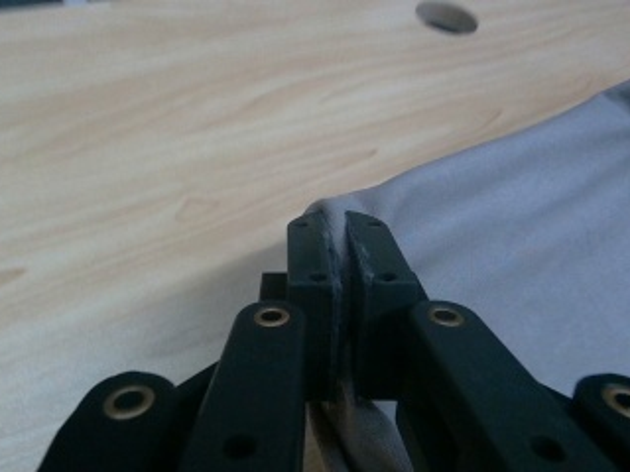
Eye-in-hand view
What's the depth to the spot at pixel x=347, y=65? In inches, please. Reply in plain English.
Looking through the camera, the spot at pixel x=347, y=65 is about 11.1in away.

What distance separates the grey cloth at pixel x=544, y=256 from the camera? In inches, please. Reply in plain English.
In this image, the depth of the grey cloth at pixel x=544, y=256 is roughly 7.6in.

Is distance camera to the spot at pixel x=56, y=73 smaller than 4in?
nope

At what distance from the camera does the spot at pixel x=160, y=69 appear? In inches, please. Reply in plain English.
The camera is separated from the spot at pixel x=160, y=69 by 9.8in.

